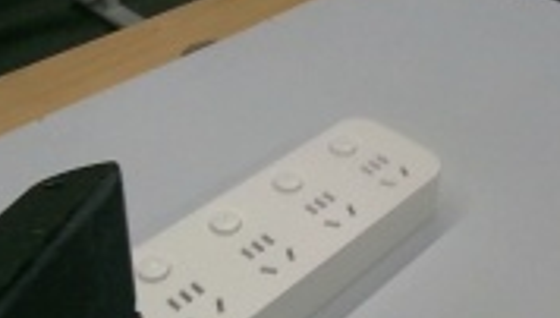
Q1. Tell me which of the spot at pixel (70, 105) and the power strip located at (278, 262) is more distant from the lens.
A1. spot at pixel (70, 105)

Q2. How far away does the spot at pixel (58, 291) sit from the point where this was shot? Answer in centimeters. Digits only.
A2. 8.3

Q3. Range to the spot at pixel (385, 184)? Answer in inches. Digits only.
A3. 13.7

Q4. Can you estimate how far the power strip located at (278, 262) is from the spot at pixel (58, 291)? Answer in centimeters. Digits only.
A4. 23.0

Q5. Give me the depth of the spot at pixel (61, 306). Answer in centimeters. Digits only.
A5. 8.4

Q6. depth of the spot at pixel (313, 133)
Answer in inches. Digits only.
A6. 17.3

